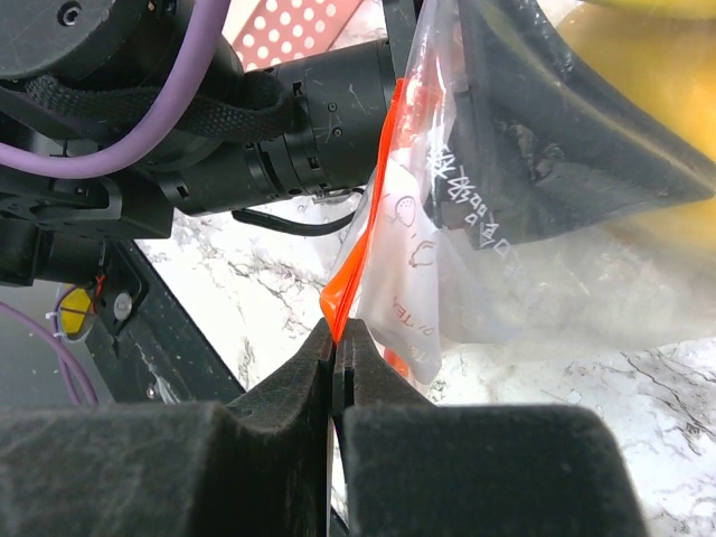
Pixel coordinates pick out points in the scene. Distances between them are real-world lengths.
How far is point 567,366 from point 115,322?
1.421 feet

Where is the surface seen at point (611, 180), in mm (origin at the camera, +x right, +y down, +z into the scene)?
(84, -30, 145)

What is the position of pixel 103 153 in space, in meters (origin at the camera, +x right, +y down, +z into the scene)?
(-0.080, -0.036, 0.135)

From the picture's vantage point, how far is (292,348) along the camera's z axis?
0.342 metres

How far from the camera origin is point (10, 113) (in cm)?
13.8

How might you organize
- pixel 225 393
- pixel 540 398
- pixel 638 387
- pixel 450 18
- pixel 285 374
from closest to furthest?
1. pixel 285 374
2. pixel 450 18
3. pixel 638 387
4. pixel 540 398
5. pixel 225 393

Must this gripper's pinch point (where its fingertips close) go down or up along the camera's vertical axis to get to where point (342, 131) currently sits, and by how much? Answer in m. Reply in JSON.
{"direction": "up", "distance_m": 0.070}

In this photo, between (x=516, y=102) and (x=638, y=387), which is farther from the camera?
(x=638, y=387)

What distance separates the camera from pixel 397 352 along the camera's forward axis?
153 millimetres

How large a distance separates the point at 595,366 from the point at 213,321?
11.94 inches

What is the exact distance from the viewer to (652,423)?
0.218 m

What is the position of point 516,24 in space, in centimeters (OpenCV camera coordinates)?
(4.6, -7.2, 12.8)

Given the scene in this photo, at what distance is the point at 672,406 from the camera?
21.5 cm

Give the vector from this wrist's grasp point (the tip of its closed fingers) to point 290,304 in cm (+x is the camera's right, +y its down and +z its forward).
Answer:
(-4.9, 0.9, 20.1)

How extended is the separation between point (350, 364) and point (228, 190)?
111mm

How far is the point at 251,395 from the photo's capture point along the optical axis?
0.082m

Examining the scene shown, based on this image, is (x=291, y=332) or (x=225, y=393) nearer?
(x=291, y=332)

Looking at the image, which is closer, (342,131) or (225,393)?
(342,131)

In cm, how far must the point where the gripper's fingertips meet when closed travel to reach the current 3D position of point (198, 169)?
8.6

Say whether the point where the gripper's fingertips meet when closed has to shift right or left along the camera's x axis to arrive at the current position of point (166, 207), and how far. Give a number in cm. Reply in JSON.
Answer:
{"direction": "left", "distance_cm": 8.6}

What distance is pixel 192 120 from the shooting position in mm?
135

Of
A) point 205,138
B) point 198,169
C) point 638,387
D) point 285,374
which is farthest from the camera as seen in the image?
point 638,387

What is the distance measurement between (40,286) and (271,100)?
56.6 centimetres

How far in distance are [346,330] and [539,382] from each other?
167 millimetres

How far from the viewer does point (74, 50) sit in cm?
10.0

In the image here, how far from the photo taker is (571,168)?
144 millimetres
